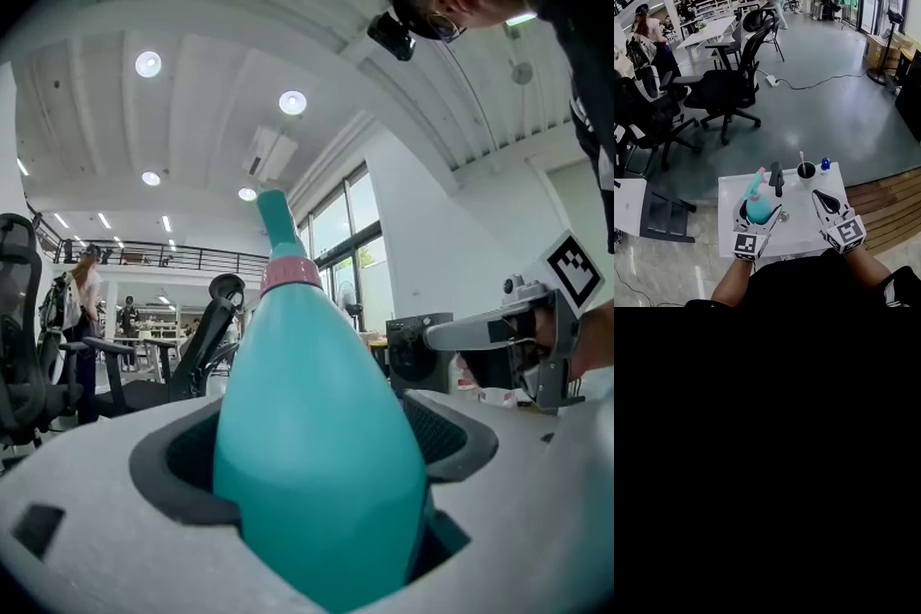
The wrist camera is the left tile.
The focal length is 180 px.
The spot at pixel (377, 397) lies at roughly 6.4 centimetres from the camera.
The spot at pixel (328, 361) lies at roughly 7.0 centimetres from the camera.
The teal plastic spray bottle near (323, 456) lies at roughly 4.9 centimetres from the camera.
